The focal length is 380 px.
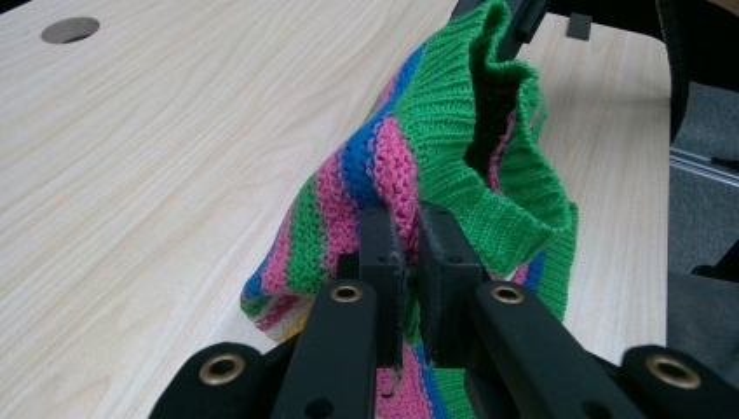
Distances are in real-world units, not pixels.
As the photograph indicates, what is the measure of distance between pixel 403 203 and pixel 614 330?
161 mm

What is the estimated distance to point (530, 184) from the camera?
0.12 metres

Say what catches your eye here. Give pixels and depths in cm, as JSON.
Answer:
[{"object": "garment", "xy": [419, 175], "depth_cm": 10.6}]

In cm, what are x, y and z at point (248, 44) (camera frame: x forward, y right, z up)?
(34.1, -10.8, 14.9)

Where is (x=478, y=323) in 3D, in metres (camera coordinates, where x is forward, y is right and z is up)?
(0.068, 0.020, -0.021)

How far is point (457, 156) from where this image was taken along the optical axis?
0.11 metres

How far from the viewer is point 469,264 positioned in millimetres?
75

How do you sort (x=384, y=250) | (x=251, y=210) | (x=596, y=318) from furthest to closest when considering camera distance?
(x=251, y=210) → (x=596, y=318) → (x=384, y=250)

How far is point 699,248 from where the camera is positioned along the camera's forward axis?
0.96 metres

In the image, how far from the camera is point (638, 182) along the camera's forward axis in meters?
0.25

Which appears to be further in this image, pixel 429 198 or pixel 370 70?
pixel 370 70

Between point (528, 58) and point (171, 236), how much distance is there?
32.2 cm

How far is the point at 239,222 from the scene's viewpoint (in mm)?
227

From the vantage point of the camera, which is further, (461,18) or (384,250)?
(461,18)

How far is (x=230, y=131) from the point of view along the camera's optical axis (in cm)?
27.3

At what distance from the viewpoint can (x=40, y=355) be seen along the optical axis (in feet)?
0.59

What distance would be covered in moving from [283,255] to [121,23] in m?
0.37

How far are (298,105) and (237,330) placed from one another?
175 millimetres
